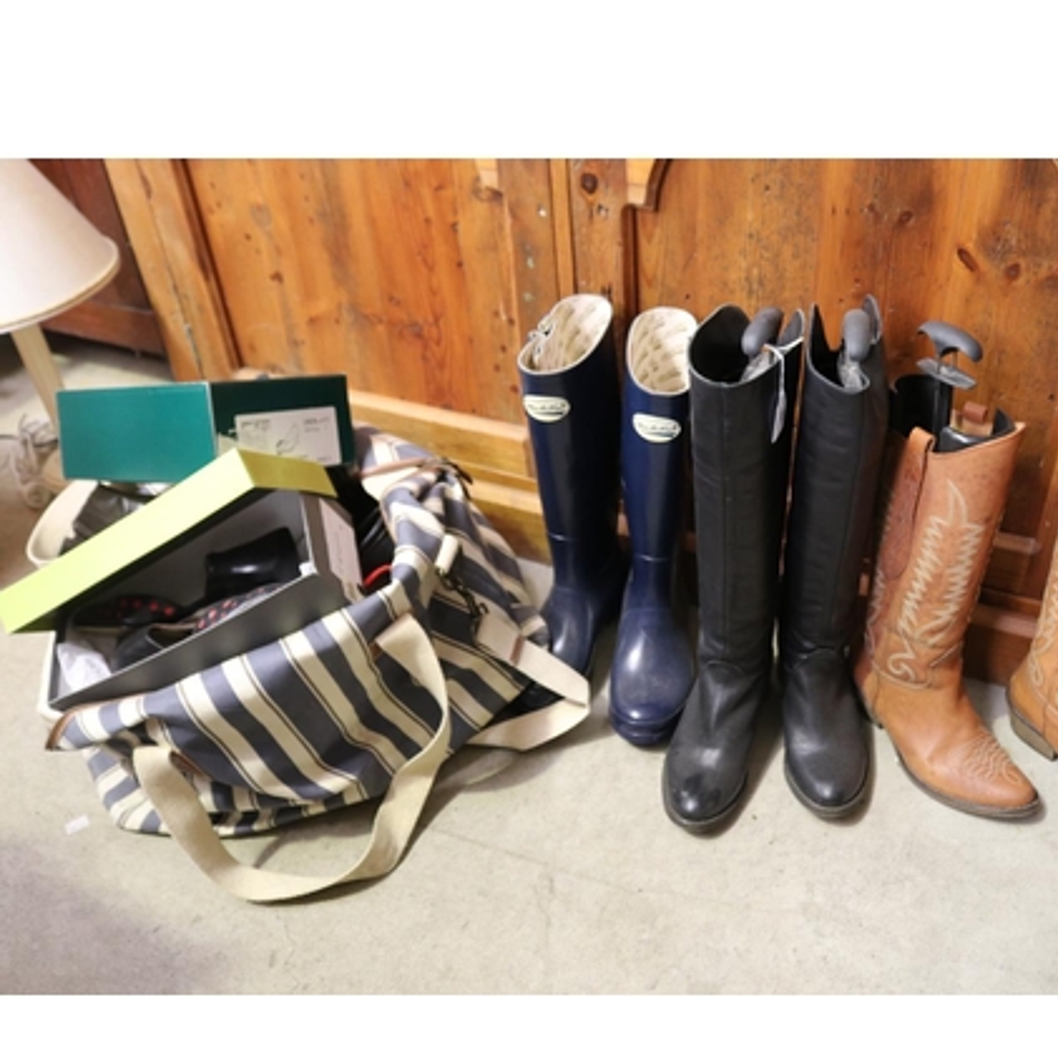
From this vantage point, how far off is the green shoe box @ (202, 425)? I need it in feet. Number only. 5.1
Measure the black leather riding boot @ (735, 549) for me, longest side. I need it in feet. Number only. 1.6
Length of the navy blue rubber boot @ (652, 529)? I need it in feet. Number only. 1.4
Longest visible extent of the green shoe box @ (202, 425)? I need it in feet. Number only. 0.9
